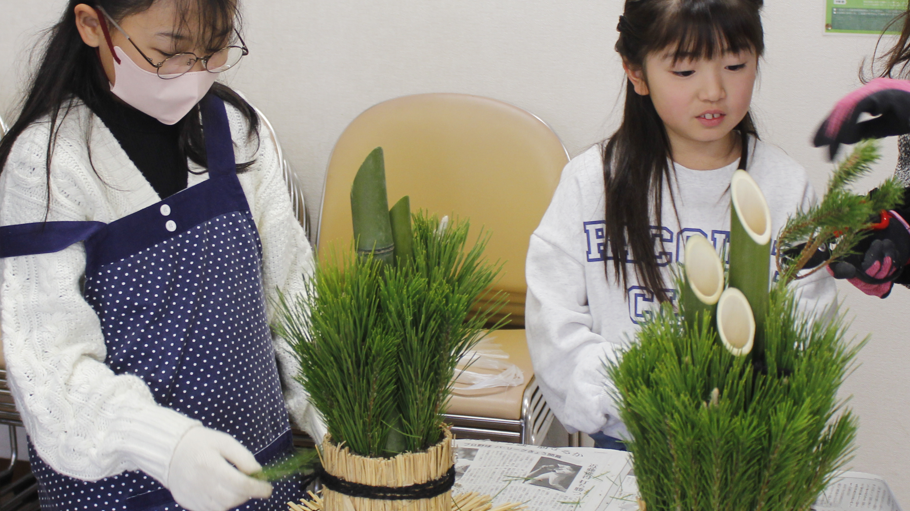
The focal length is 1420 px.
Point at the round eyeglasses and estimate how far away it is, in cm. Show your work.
Pixel: (187, 57)
Edges: (109, 24), (245, 57)
Apparent size = sqrt((245 - 109)^2 + (57 - 24)^2) = 140 px
True size: about 14.2 cm
Depth = focal length * true size / apparent size = 1420 * 14.2 / 140 = 144.0 cm
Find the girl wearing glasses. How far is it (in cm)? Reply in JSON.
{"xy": [144, 290], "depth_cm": 141.1}
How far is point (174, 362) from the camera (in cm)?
141.4
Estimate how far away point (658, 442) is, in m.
1.003
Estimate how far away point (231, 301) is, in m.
1.466
